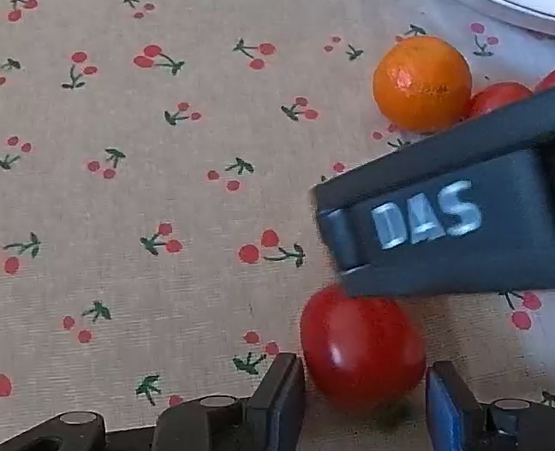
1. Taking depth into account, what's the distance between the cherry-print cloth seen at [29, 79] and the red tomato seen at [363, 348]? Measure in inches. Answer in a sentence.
The cherry-print cloth seen at [29, 79] and the red tomato seen at [363, 348] sit about 6.4 in from each other.
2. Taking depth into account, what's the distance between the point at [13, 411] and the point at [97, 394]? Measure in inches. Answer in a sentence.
The point at [13, 411] and the point at [97, 394] sit about 1.0 in from each other.
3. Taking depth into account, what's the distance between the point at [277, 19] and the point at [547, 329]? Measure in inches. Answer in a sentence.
The point at [277, 19] and the point at [547, 329] sit about 6.2 in from each other.
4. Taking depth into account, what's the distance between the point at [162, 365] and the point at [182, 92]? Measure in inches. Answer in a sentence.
The point at [162, 365] and the point at [182, 92] sit about 4.0 in from each other.
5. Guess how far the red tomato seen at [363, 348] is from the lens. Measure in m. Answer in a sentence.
The red tomato seen at [363, 348] has a depth from the camera of 0.147 m.
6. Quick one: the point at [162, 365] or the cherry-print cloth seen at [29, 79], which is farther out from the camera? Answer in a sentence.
Measured from the camera, the farther of the cherry-print cloth seen at [29, 79] and the point at [162, 365] is the cherry-print cloth seen at [29, 79].
